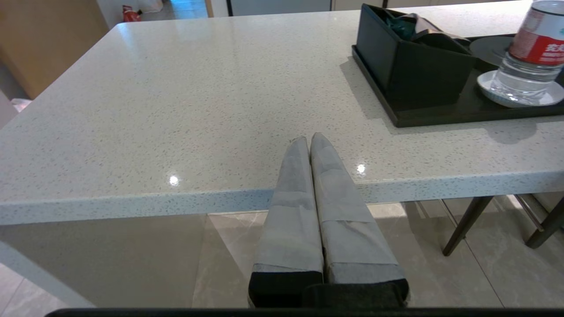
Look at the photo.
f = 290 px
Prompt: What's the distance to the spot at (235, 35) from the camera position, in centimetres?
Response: Estimated at 60.9 cm.

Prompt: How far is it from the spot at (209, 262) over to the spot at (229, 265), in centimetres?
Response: I get 8.5 cm.

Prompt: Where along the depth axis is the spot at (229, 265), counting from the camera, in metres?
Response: Around 1.157 m.

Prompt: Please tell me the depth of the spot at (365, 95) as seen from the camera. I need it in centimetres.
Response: 43.3 cm or so.

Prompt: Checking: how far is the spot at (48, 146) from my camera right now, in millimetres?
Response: About 374 mm from the camera.

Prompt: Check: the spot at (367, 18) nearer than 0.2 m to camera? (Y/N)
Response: N.

